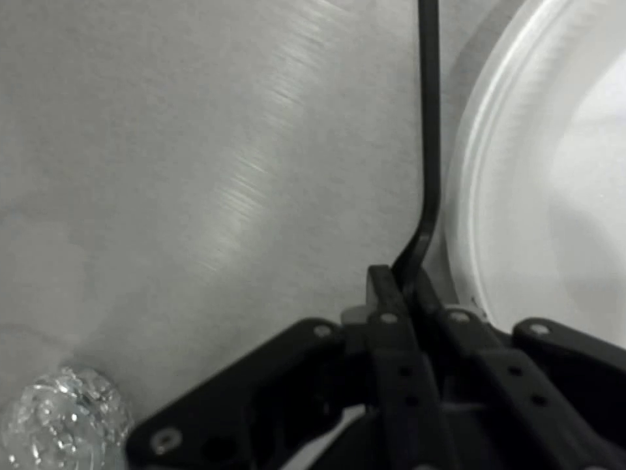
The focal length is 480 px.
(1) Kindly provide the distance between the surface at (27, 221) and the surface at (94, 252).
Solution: 43 mm
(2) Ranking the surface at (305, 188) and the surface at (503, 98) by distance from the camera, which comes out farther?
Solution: The surface at (305, 188)
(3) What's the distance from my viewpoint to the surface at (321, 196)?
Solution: 212 mm
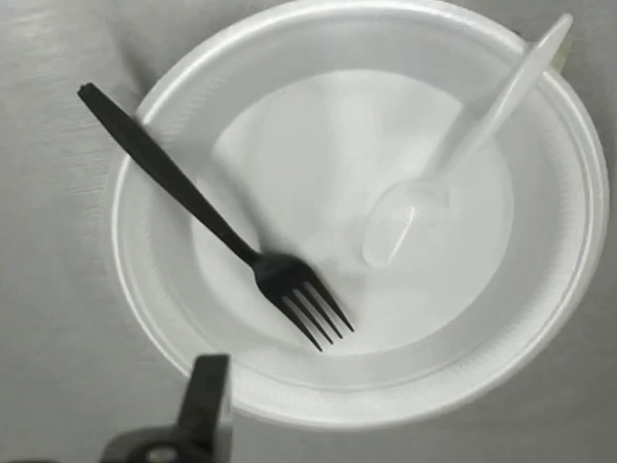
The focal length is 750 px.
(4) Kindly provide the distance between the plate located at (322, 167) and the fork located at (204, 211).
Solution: 59 mm
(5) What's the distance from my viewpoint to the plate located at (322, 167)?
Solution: 350 mm
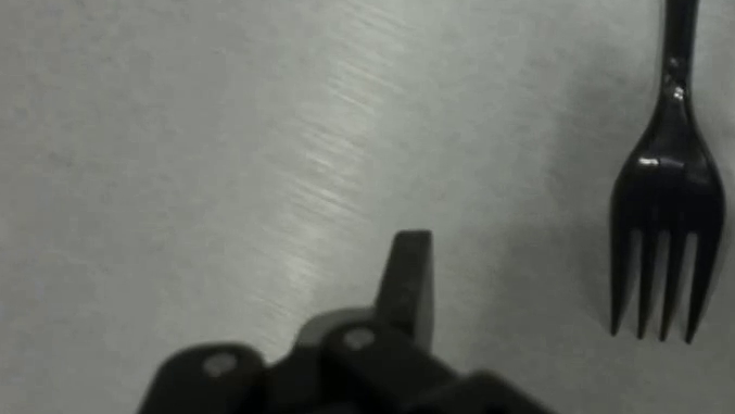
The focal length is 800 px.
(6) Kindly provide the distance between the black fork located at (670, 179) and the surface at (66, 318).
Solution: 193 mm
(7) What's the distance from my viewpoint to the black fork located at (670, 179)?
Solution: 189 mm
